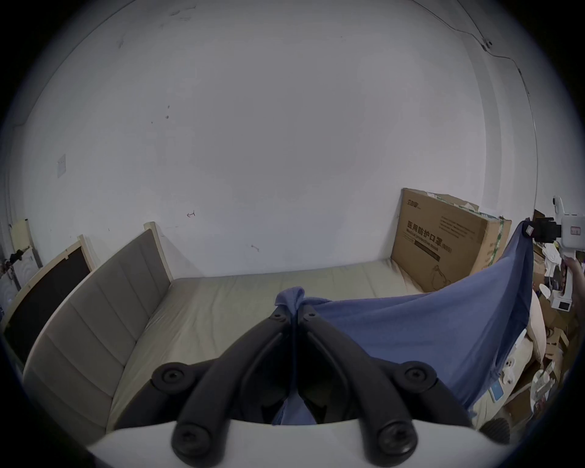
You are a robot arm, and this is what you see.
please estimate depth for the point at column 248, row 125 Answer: About 27.8 inches.
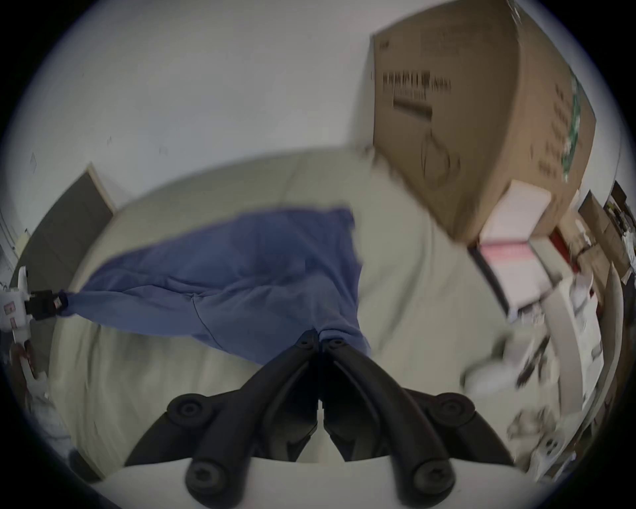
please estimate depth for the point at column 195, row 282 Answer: About 9.5 inches.
